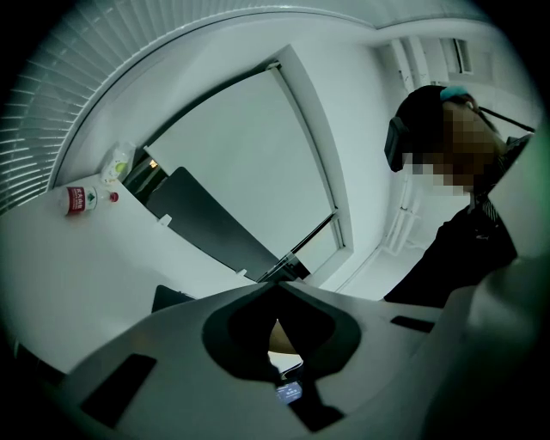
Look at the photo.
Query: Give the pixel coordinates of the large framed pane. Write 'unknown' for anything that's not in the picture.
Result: <249, 163>
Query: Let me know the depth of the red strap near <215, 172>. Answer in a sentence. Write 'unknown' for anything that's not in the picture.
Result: unknown
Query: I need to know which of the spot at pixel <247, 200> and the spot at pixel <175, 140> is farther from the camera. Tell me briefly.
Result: Probably the spot at pixel <247, 200>.
